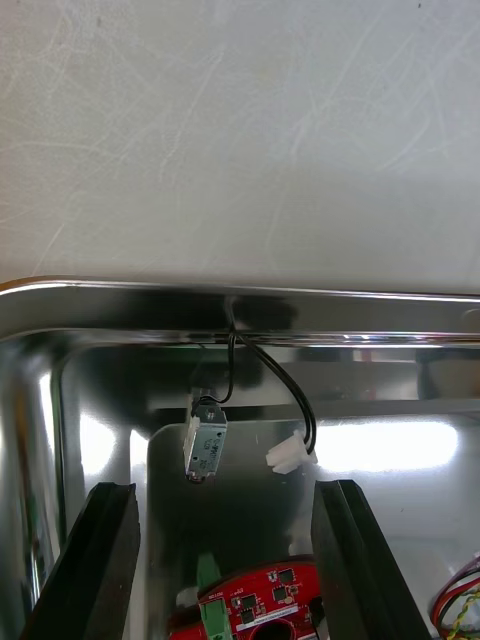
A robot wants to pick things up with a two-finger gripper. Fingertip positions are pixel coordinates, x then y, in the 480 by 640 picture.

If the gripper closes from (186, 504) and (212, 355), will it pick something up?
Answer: Yes

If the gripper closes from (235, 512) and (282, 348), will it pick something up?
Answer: No

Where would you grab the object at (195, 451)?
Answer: [[152, 434], [248, 436]]

